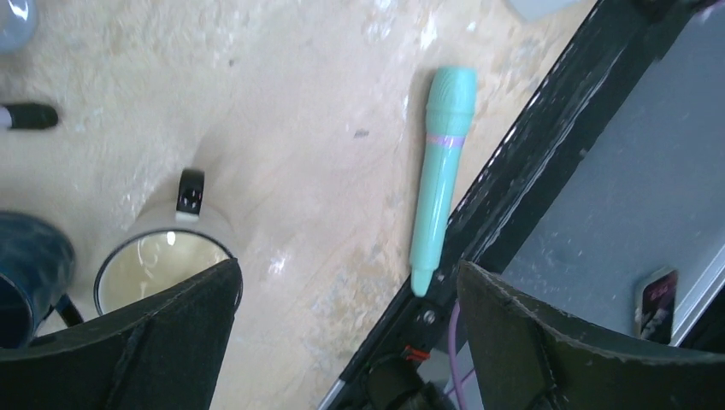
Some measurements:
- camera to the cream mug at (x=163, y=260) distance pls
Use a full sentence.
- The camera is separated from the cream mug at (x=163, y=260) by 31.0 centimetres.
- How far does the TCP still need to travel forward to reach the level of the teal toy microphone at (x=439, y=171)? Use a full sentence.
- The fingertips would draw even with the teal toy microphone at (x=439, y=171) after a forward move of 18.0 centimetres.
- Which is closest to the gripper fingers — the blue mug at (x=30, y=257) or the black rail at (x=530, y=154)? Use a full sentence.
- Of the two candidates, the blue mug at (x=30, y=257) and the black rail at (x=530, y=154), the one nearest the TCP is the blue mug.
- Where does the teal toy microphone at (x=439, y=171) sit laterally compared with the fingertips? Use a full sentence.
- In the left-right direction, the teal toy microphone at (x=439, y=171) is displaced from the claw by 7.7 centimetres right.
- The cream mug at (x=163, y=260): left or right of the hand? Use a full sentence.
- Relative to the gripper, the cream mug at (x=163, y=260) is on the left.
